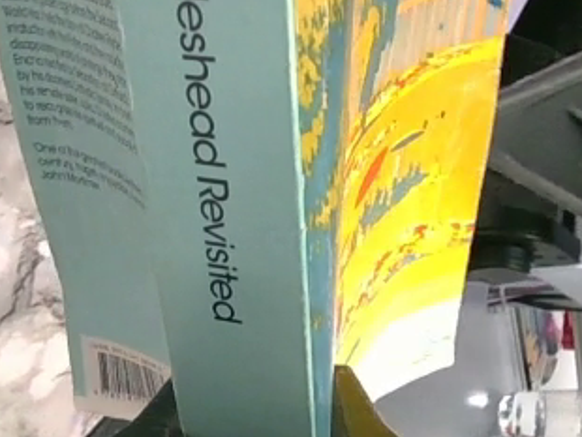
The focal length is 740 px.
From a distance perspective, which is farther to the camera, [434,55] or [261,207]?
[434,55]

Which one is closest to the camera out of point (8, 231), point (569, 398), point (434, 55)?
point (434, 55)

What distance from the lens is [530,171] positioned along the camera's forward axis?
0.202 meters

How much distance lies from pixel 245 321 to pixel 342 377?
0.043 metres

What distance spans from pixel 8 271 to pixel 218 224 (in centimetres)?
19.8

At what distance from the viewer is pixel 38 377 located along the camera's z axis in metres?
0.270

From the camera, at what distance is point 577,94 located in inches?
7.90

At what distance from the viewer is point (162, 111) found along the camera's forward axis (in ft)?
0.267

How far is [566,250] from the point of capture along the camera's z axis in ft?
1.347

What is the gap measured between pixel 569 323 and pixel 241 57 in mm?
1453

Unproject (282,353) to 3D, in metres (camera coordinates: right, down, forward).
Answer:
(-0.001, 0.017, 0.092)

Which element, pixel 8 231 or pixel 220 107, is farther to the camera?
pixel 8 231

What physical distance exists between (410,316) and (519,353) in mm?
809

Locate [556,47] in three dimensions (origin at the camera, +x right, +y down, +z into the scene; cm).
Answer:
(10.0, -6.4, 28.1)

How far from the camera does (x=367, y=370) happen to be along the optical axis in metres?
0.180

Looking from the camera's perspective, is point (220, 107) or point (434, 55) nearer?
point (220, 107)

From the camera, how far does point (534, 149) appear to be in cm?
19.9

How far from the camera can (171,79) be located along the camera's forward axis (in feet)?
0.261

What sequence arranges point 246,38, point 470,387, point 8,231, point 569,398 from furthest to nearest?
1. point 569,398
2. point 470,387
3. point 8,231
4. point 246,38

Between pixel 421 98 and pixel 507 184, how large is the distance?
25.6 centimetres

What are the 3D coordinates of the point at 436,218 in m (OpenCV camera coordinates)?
(0.035, 0.000, 0.178)

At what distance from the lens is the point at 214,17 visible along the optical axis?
0.248 feet

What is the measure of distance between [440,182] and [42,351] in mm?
170
